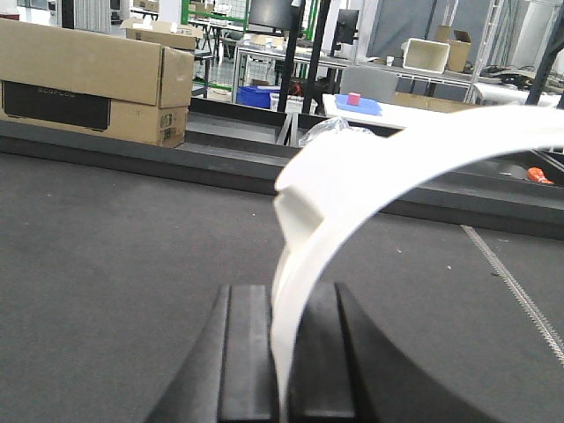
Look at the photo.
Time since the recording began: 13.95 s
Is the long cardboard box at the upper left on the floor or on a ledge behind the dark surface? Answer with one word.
Ledge
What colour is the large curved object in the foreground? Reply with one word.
White
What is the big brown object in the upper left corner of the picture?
It is a long cardboard box.
How far into the scene is the point seen at (379, 162), counting from the camera (centimeters)? Roughly is fine. Answer in a sentence.
The point seen at (379, 162) is at a depth of 8 centimetres.
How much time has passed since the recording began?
13.95 seconds
Measure how much further back the spot at (127, 109) is relative to the spot at (257, 263). [centimeters] Roughly is fine. Answer in a sentence.
From the camera, the spot at (127, 109) is more distant than the spot at (257, 263) by 24 centimetres.
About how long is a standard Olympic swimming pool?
An Olympic swimming pool is 50 metres long.
